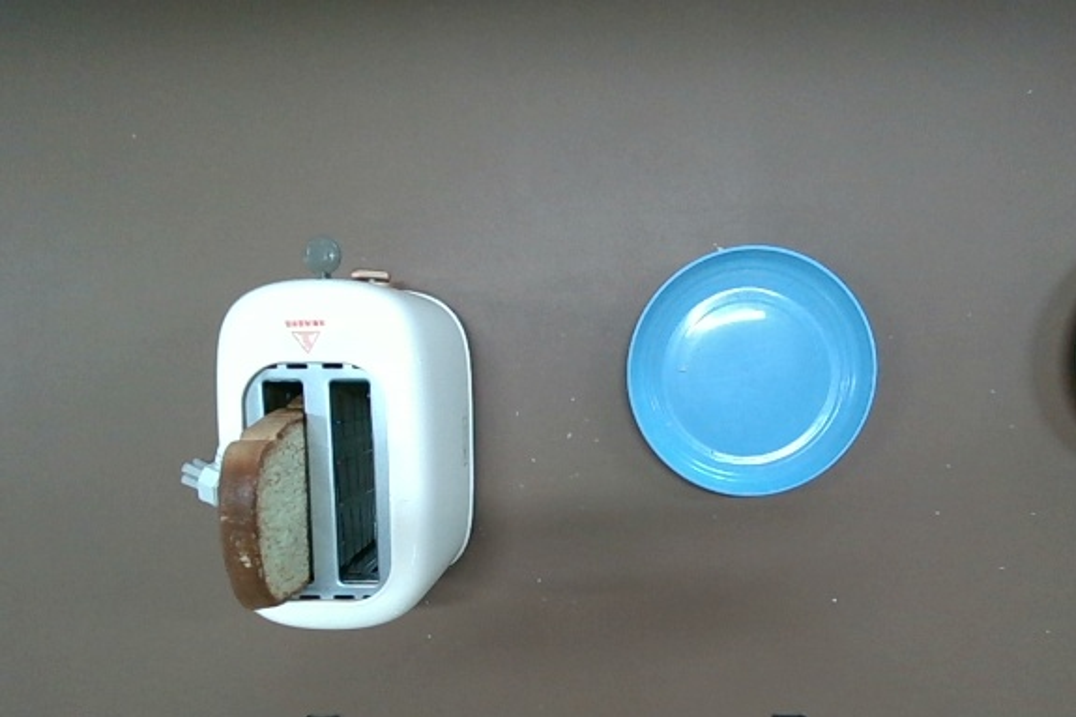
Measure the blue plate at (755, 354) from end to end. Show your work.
Physical size ≈ 19.8 cm
Endpoints: (752, 246), (752, 495)
Size in the image = 495 − 246 = 249 px
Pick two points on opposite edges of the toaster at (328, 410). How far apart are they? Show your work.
Physical size ≈ 22.4 cm
Endpoints: (328, 272), (328, 628)
Size in the image = 628 − 272 = 356 px
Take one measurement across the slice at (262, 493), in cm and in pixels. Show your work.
Physical size ≈ 10.4 cm
Endpoints: (259, 421), (267, 607)
Size in the image = √((267 − 259)² + (607 − 421)²) = 186 px
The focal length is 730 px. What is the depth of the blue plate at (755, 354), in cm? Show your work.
Distance = focal length × physical size / size in the image = 730 × 19.8 / 249 = 58.0 cm
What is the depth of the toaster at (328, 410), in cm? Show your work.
Distance = focal length × physical size / size in the image = 730 × 22.4 / 356 = 45.9 cm
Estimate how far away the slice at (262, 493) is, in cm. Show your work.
Distance = focal length × physical size / size in the image = 730 × 10.4 / 186 = 40.8 cm
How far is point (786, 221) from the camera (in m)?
0.583
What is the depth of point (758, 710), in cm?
64.1
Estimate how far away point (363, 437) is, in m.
0.495
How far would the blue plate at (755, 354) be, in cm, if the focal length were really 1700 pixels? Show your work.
Distance = focal length × physical size / size in the image = 1700 × 19.8 / 249 = 135.2 cm
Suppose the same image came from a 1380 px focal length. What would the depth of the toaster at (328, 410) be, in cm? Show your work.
Distance = focal length × physical size / size in the image = 1380 × 22.4 / 356 = 86.8 cm
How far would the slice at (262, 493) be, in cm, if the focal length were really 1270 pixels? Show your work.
Distance = focal length × physical size / size in the image = 1270 × 10.4 / 186 = 71.0 cm
